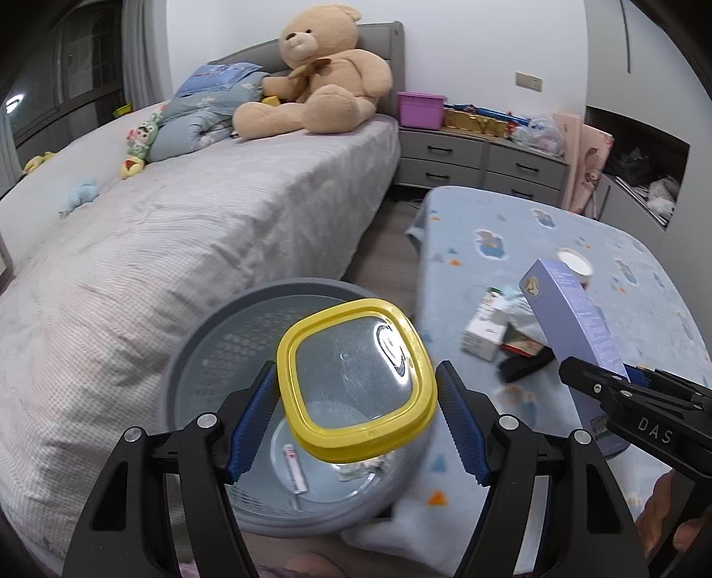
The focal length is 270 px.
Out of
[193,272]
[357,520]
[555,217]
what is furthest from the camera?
[555,217]

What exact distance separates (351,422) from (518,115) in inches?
69.63

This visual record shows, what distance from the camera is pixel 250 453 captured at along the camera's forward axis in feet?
0.244

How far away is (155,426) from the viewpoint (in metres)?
0.246

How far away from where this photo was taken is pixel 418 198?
1492 millimetres

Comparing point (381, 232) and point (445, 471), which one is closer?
point (445, 471)

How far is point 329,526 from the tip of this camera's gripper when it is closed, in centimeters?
11.6

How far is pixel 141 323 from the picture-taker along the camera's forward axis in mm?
252

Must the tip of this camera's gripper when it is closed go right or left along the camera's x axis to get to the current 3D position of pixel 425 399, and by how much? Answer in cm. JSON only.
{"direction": "right", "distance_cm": 2.5}

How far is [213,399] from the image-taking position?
286 millimetres

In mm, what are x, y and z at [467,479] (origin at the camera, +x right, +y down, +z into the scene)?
(89, 142, 174)

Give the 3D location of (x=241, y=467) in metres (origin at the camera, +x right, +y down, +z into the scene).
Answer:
(-0.034, 0.048, 0.065)

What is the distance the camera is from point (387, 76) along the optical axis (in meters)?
0.901

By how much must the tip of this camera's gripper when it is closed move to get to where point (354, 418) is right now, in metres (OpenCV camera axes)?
(-0.001, 0.008, -0.035)

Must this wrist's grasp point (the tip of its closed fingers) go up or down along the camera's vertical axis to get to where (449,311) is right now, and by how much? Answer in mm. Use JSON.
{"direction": "up", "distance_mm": 26}

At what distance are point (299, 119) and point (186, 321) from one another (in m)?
1.011

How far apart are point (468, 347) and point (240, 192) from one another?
0.448m

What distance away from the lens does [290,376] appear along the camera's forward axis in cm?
10.8

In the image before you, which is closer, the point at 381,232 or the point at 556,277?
the point at 556,277

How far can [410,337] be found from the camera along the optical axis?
0.363 feet

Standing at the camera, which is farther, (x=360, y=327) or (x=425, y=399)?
(x=360, y=327)

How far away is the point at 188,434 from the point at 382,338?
3.26 inches

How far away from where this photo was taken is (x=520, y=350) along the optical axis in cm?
23.9

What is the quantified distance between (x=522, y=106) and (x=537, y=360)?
1.637m

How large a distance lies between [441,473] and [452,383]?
0.454ft

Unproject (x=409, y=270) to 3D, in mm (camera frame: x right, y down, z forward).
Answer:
(198, -128, 1039)

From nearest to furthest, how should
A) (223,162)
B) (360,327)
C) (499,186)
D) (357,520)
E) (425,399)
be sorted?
1. (425,399)
2. (360,327)
3. (357,520)
4. (223,162)
5. (499,186)
